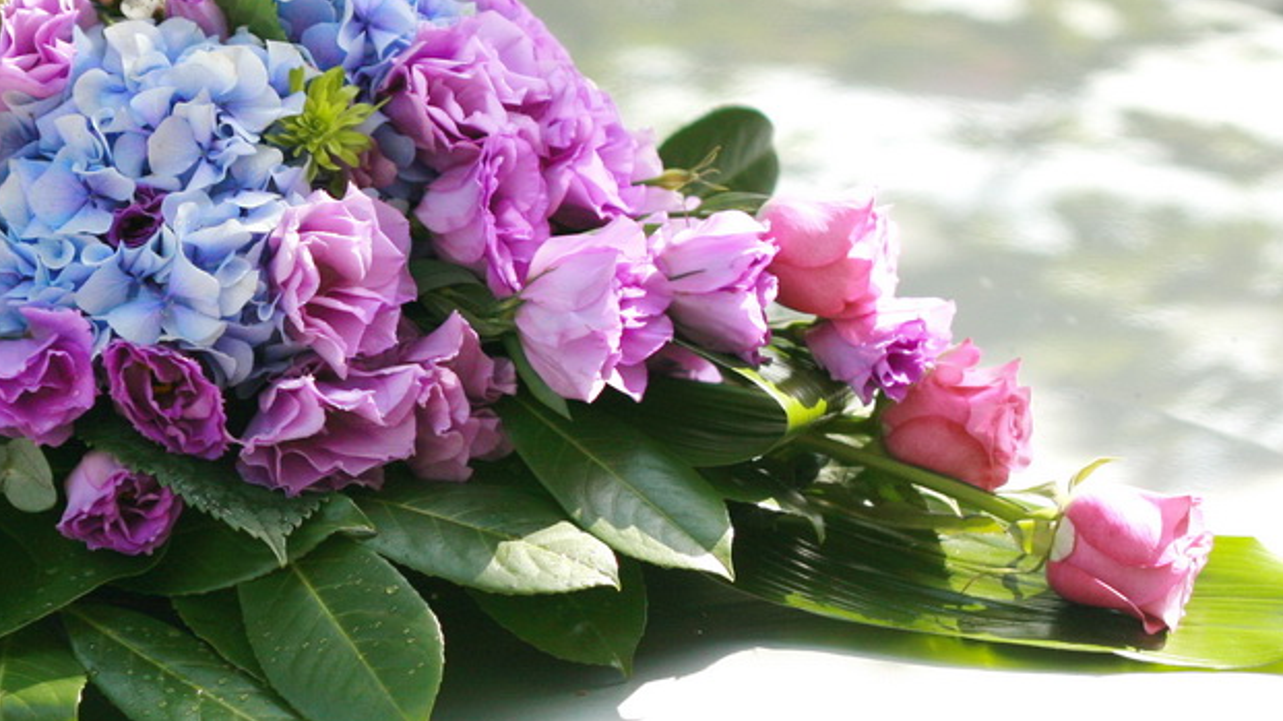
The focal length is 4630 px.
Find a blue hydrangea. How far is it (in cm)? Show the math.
Position in the image: (160, 174)
Edge pixels: (89, 323), (232, 34)
Span in the image = √((232 - 89)² + (323 - 34)²) = 322 px
Real span ≈ 9.2 cm
Depth = focal length · real span / span in the image = 4630 · 9.2 / 322 = 132.3 cm
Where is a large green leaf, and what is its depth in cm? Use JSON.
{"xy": [1031, 614], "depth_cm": 134.2}
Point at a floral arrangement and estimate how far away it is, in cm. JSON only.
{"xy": [79, 354], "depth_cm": 131.6}
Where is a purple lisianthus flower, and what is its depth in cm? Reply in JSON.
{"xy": [7, 383], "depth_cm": 131.7}
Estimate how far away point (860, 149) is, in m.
1.642
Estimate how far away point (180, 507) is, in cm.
134.7
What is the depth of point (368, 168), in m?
1.348
